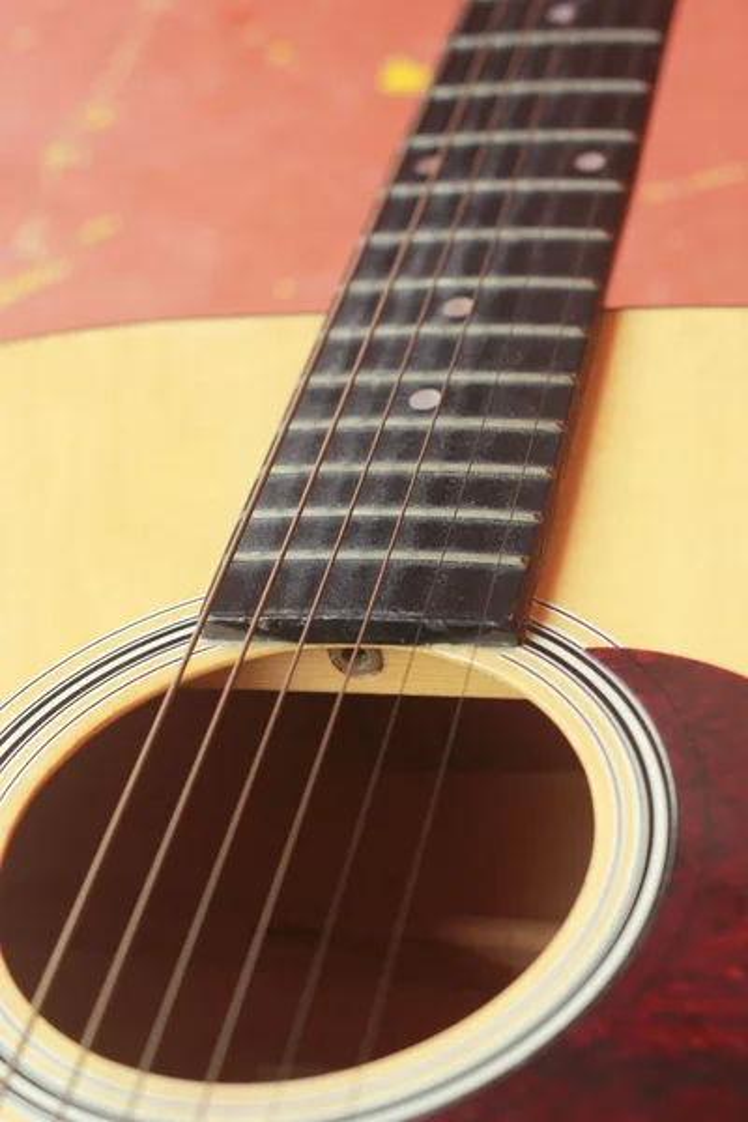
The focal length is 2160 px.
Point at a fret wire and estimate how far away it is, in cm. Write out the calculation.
Pixel: (386, 554)
Endpoints: (236, 554), (524, 558)
Size in pixels = √((524 - 236)² + (558 - 554)²) = 288 px
Actual size ≈ 5.5 cm
Distance = focal length · actual size / size in pixels = 2160 · 5.5 / 288 = 41.2 cm
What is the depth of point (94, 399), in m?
0.47
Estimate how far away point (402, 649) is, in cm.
40.6
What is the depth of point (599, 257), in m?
0.46
